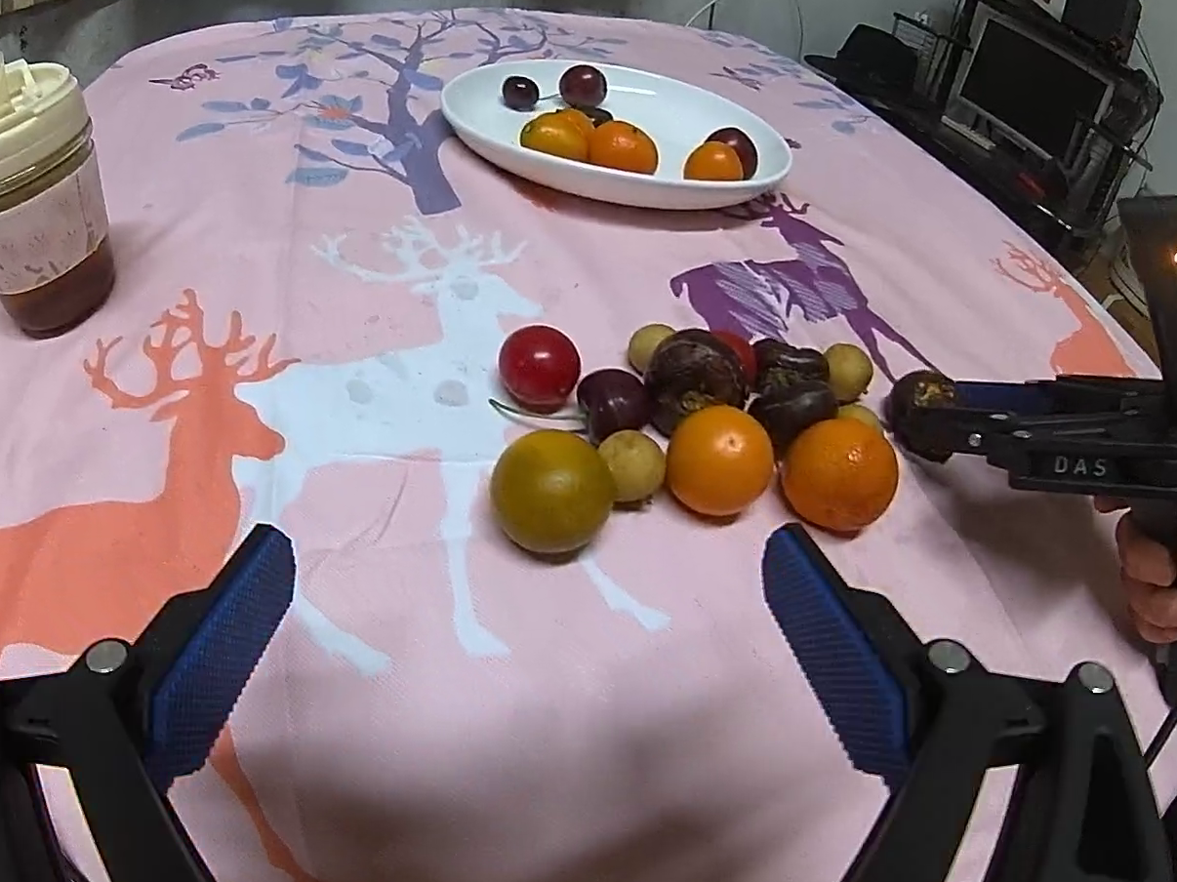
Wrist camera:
| the yellow-green fruit located at x=553, y=494 est. width | 36 millimeters |
| 3D distance between the white plate located at x=678, y=115 and the yellow-green fruit located at x=553, y=494 | 409 millimeters |
| lens-to-white plate distance | 467 millimeters |
